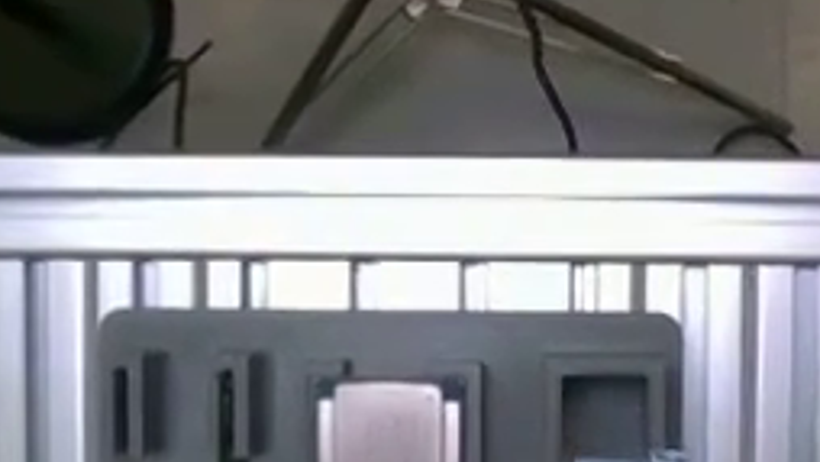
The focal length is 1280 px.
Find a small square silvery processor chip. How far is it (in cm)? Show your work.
Location: (385, 434)
Endpoints: (317, 444), (460, 444)
Size in pixels = 460 - 317 = 143 px
Physical size ≈ 4.9 cm
Depth = focal length * physical size / size in pixels = 1280 * 4.9 / 143 = 43.9 cm
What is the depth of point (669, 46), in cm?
126.9
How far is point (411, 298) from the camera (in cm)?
45.8
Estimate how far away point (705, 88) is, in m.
1.231
